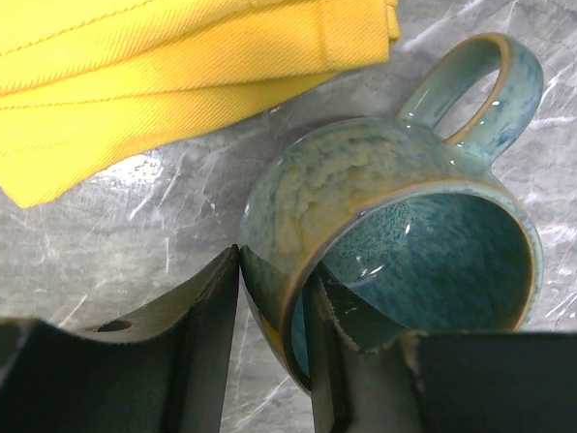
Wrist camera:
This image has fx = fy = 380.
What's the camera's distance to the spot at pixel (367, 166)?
11.0cm.
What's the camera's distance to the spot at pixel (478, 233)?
14.4cm.
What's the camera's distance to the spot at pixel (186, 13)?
11.9cm.
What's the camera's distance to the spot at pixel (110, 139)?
14.2cm.
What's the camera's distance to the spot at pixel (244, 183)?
18.3cm.
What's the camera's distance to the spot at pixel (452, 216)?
15.4cm.
